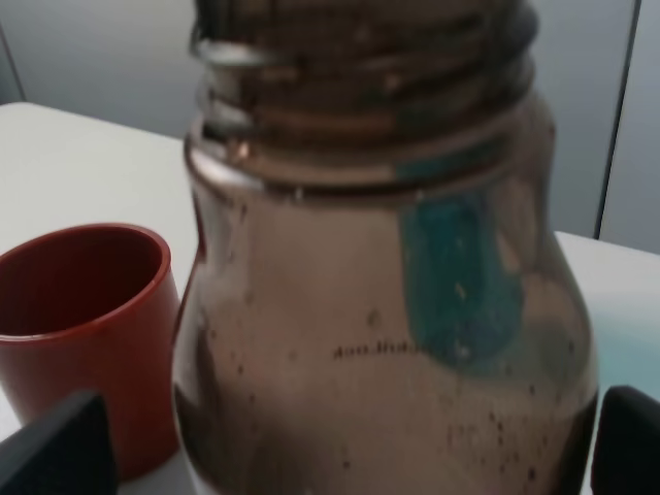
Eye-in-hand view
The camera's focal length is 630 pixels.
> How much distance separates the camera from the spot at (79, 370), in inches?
8.9in
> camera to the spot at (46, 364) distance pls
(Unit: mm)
223mm
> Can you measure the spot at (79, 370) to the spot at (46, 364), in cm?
1.1cm
